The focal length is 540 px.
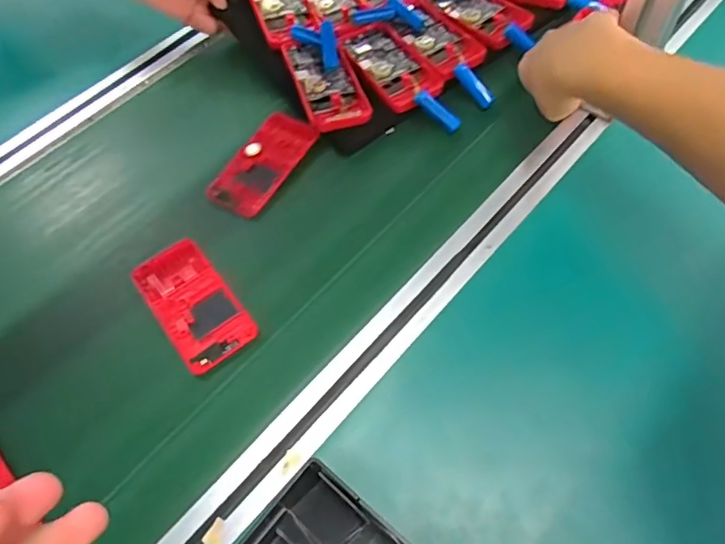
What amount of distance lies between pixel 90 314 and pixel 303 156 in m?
0.254

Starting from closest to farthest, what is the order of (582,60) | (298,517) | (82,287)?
(298,517)
(582,60)
(82,287)

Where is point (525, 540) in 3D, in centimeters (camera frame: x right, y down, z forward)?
(10.9, 18.0, 36.3)

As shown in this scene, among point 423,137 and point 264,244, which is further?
point 423,137

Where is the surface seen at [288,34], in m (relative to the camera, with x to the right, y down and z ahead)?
(-0.078, -0.251, 0.572)

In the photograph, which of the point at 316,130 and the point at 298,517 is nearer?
the point at 298,517

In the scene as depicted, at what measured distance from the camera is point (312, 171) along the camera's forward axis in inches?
20.89

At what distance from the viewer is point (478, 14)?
61.5cm

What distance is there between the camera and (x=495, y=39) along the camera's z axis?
1.923 feet

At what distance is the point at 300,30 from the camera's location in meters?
0.577

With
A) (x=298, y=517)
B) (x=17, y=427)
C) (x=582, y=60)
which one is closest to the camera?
(x=298, y=517)

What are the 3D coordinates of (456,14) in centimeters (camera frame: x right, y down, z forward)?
(10.9, -29.8, 62.7)

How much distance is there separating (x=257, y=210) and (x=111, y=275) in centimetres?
15.7

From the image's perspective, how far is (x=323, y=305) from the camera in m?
0.464

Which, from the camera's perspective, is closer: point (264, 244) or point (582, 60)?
point (582, 60)

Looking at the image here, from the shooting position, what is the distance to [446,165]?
523 millimetres

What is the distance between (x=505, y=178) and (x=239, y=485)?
13.62 inches

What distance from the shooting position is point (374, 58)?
582 millimetres

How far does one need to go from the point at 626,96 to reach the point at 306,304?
0.961 ft

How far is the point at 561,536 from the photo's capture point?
0.364 metres

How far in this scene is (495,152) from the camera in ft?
1.719

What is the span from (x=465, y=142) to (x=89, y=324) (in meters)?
0.402

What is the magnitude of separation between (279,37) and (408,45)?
138 millimetres
